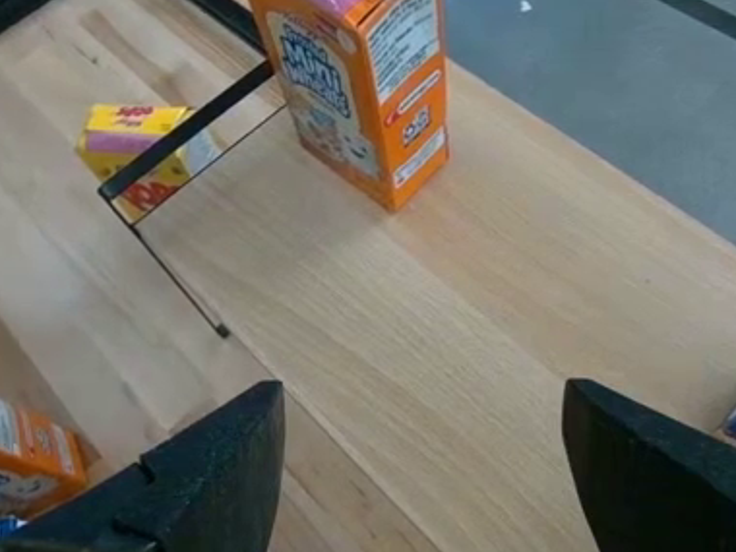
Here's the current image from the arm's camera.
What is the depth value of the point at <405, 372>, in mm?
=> 285 mm, roughly.
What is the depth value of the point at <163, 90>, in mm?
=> 594 mm, roughly.
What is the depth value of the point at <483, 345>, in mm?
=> 287 mm, roughly.
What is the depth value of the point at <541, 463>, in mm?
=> 260 mm, roughly.
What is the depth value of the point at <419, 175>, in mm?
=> 315 mm, roughly.
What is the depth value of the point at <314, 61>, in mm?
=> 260 mm, roughly.
